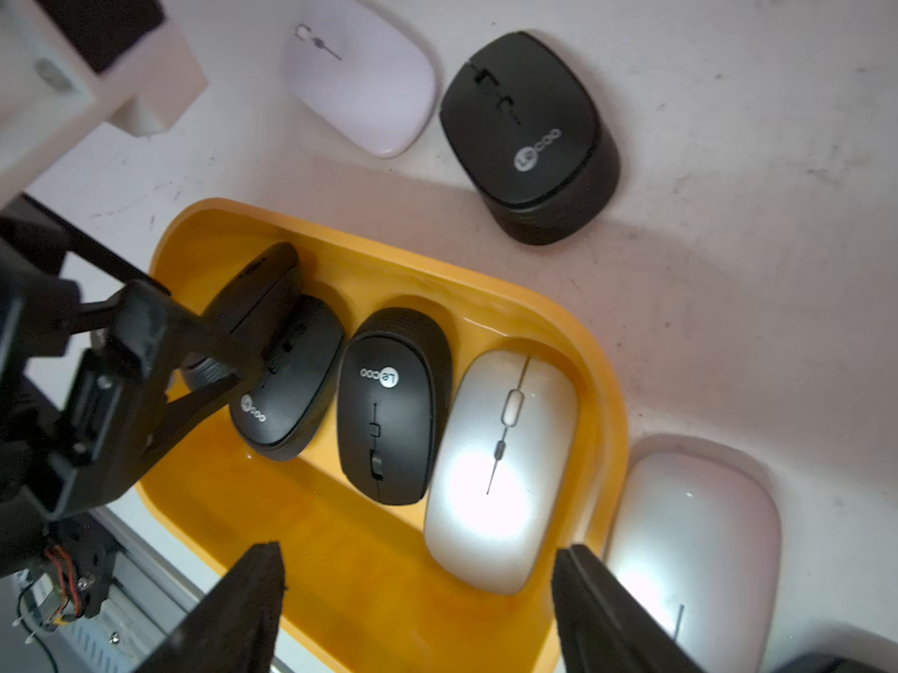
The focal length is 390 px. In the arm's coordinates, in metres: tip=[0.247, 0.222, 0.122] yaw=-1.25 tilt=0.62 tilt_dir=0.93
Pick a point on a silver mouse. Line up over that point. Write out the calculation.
Silver mouse: pixel (495, 481)
Where the gripper would land: (504, 474)
Gap right in the image ≈ -0.003 m
Gap up in the image ≈ -0.003 m
Image right, in the arm's axes = (cos(yaw), sin(yaw)) = (cos(-1.25), sin(-1.25)) = (0.315, -0.949)
Image up, in the arm's axes = (-sin(yaw), cos(yaw)) = (0.949, 0.315)
Move = gap right × image right + gap up × image up = -0.003 × (0.315, -0.949) + (-0.003) × (0.949, 0.315) = (-0.004, 0.002) m
Target = tip + move = (0.247, 0.222) + (-0.004, 0.002) = (0.243, 0.224) m
Distance to move = √((-0.004)² + 0.002²) = 0.004 m
Lined up before the move (within 0.02 m)? 0.004 < 0.02, so yes
